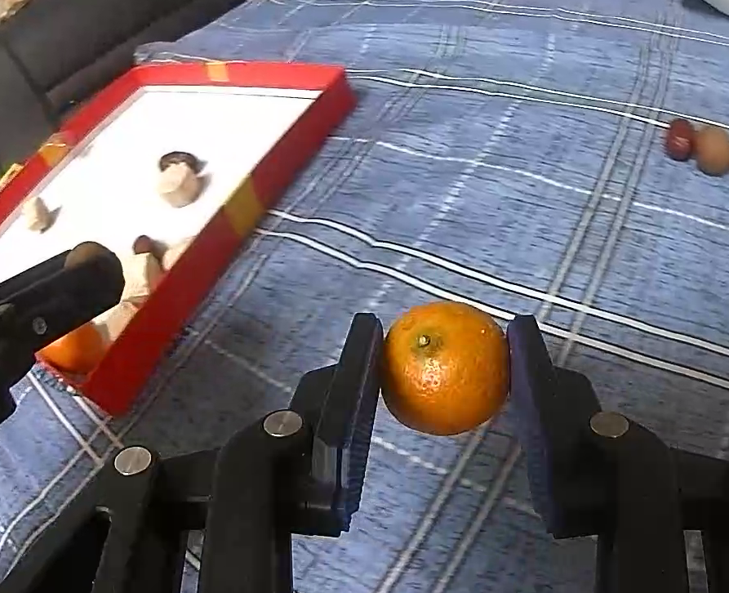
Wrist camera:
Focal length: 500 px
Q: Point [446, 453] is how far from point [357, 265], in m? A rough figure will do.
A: approx 0.10 m
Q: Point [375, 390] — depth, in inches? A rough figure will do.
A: Looks like 4 in.
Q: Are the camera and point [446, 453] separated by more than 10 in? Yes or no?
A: No
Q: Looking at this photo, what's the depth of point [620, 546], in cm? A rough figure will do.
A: Around 5 cm.
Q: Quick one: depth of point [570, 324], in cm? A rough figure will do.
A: Roughly 19 cm.
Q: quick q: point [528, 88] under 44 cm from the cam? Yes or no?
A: Yes
